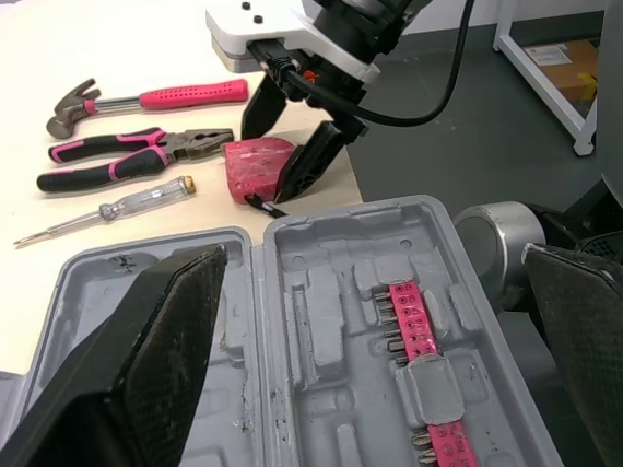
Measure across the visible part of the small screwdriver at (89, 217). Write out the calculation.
Actual span ≈ 13.3 cm
Endpoints: (14, 243), (194, 183)
Span in pixels = √((194 - 14)² + (243 - 183)²) = 190 px
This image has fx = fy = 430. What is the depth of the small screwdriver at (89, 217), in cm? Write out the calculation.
Distance = focal length × actual span / span in pixels = 430 × 13.3 / 190 = 30.1 cm
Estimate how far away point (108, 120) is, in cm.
40.5
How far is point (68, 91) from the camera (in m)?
0.437
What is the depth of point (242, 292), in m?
0.253
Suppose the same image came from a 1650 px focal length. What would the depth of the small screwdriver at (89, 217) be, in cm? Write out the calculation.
Distance = focal length × actual span / span in pixels = 1650 × 13.3 / 190 = 115.5 cm
